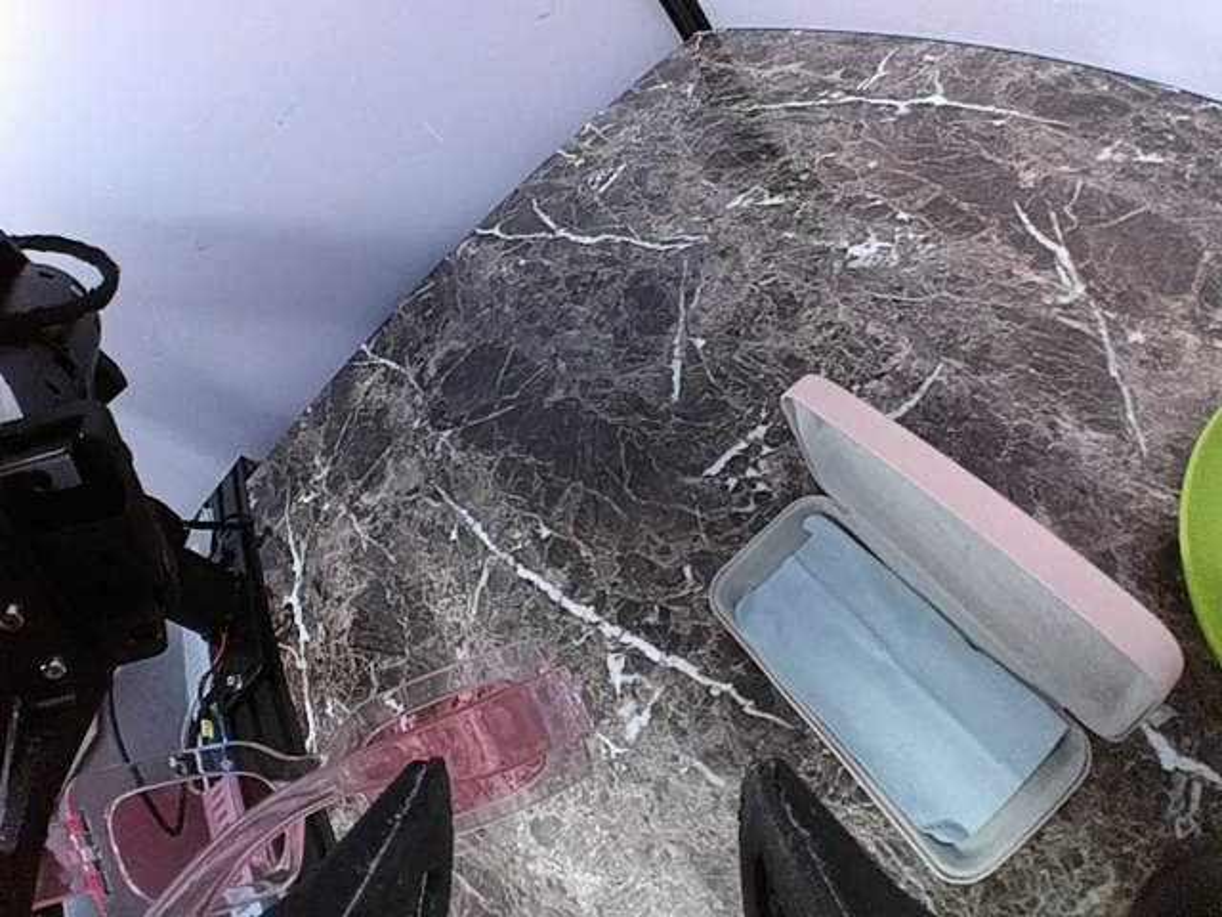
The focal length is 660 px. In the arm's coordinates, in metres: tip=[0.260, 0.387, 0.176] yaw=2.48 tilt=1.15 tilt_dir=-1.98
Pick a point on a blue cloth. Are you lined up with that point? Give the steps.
Blue cloth: at (940, 725)
Spot straight below the gripper: (815, 829)
Offset right in the image ≈ 0.053 m
Offset up in the image ≈ 0.030 m
Image right, in the arm's axes = (cos(yaw), sin(yaw)) = (cos(2.48), sin(2.48)) = (-0.789, 0.614)
Image up, in the arm's axes = (-sin(yaw), cos(yaw)) = (-0.614, -0.789)
Move = offset right × image right + offset up × image up = 0.053 × (-0.789, 0.614) + 0.030 × (-0.614, -0.789) = (-0.060, 0.009) m
New position = tip + move = (0.260, 0.387) + (-0.060, 0.009) = (0.200, 0.396) m
Length of the move = √((-0.060)² + 0.009²) = 0.061 m
Lined up (within 0.02 m)? 0.061 ≥ 0.02, so no
